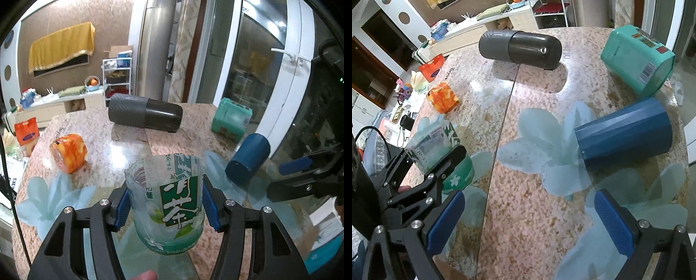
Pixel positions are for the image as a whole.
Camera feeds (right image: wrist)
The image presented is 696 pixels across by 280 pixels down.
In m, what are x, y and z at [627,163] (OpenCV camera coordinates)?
(0.145, 0.032, 0.182)

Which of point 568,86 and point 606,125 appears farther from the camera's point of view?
point 568,86

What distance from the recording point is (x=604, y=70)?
0.812 feet

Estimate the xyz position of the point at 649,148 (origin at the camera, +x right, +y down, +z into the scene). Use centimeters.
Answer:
(14.0, 0.8, 13.2)

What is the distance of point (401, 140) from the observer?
0.903 meters

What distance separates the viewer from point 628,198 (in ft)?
0.541

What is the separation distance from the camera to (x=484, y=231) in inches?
8.32

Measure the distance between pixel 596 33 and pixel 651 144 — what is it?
32.2 cm

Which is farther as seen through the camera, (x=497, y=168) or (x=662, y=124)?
(x=497, y=168)

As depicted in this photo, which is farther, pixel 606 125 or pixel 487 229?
pixel 487 229

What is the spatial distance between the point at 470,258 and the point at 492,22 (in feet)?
6.845

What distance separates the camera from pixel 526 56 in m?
0.263

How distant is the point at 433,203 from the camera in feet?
0.344

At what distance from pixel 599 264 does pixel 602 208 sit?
0.136 meters

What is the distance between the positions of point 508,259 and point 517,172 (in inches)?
5.44

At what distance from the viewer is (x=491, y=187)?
0.770 feet

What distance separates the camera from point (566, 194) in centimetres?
19.6
